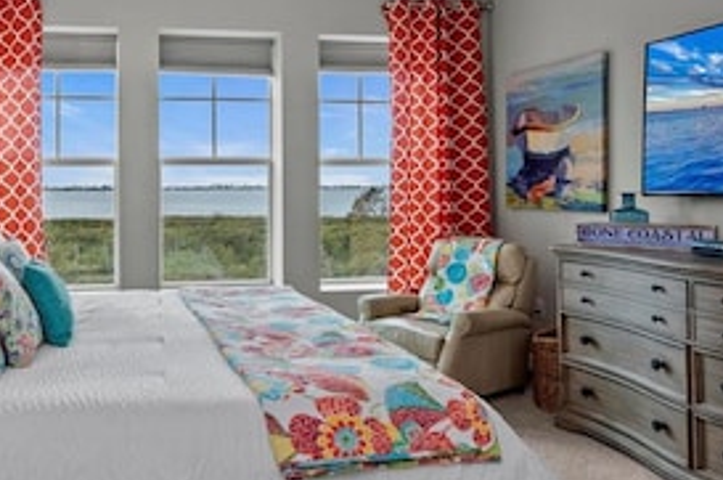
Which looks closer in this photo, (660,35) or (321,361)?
(321,361)

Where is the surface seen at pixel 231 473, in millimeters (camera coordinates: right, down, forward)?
(-290, 498, 1634)

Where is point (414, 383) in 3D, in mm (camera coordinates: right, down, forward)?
(110, 346, 1955)

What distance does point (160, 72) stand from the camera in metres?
4.71

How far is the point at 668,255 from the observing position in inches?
137

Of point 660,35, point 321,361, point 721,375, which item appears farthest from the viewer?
point 660,35

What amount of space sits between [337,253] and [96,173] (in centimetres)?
178

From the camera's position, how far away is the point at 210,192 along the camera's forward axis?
5084 mm

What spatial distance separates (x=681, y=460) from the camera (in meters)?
3.34

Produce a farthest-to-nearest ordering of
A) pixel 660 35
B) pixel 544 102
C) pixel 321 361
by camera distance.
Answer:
1. pixel 544 102
2. pixel 660 35
3. pixel 321 361

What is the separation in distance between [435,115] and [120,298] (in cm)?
279

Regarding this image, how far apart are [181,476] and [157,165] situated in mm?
3420

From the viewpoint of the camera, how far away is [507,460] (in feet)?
6.14

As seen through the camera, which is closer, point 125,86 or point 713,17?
point 713,17

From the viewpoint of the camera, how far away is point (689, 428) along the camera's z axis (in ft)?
10.8

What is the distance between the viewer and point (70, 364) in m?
2.03

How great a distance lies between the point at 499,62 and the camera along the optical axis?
535cm

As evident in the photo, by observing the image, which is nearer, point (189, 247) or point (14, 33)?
point (14, 33)

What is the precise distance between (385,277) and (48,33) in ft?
9.43

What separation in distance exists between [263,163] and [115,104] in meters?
1.12

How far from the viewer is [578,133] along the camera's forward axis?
4528 mm

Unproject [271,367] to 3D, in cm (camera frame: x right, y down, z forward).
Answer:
(-26, 34, 204)

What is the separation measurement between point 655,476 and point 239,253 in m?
2.80
